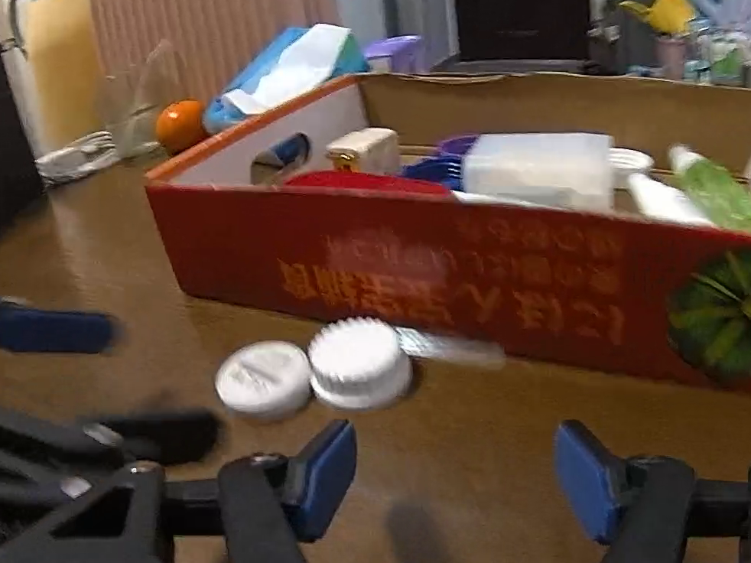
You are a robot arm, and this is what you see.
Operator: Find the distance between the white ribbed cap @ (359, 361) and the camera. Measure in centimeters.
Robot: Roughly 21.4 cm.
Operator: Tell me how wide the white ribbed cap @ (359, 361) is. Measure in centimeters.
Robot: Looks like 3.8 cm.
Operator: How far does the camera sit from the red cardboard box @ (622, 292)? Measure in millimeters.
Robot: The red cardboard box @ (622, 292) sits about 194 mm away.
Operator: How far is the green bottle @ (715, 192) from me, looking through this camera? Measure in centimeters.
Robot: It's roughly 28.9 cm from the lens.
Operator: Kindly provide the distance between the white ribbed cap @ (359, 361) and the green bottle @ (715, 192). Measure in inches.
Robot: Looks like 8.3 in.
